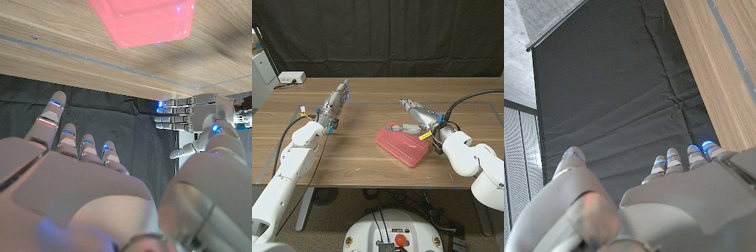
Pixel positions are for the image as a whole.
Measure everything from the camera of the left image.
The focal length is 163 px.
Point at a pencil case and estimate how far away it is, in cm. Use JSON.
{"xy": [141, 14], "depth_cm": 26.8}
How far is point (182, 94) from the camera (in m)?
0.762
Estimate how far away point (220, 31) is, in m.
0.317
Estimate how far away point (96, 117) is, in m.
0.813
